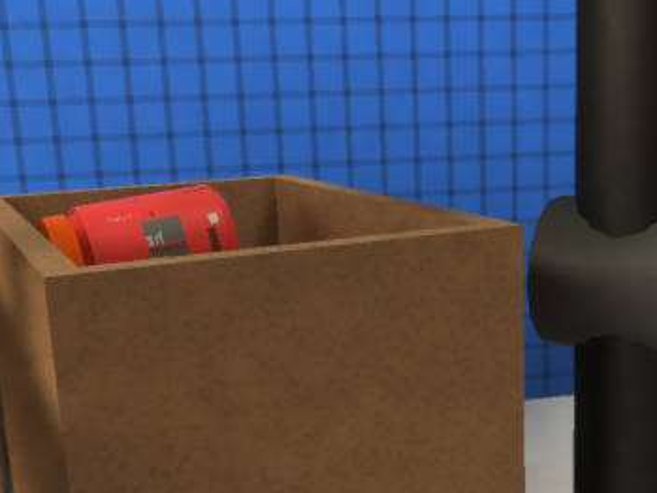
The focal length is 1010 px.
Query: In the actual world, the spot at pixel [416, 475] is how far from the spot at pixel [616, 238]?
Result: 6.2 inches.
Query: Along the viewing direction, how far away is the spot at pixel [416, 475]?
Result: 17.2 inches.
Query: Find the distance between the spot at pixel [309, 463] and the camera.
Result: 16.4 inches.
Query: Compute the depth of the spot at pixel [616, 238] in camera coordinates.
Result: 19.4 inches.
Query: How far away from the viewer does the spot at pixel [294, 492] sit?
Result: 16.4 inches.
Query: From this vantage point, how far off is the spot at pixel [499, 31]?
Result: 38.6 inches.
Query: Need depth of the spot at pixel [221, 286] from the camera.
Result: 15.5 inches.
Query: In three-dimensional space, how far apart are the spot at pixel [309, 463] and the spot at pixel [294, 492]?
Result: 0.5 inches.
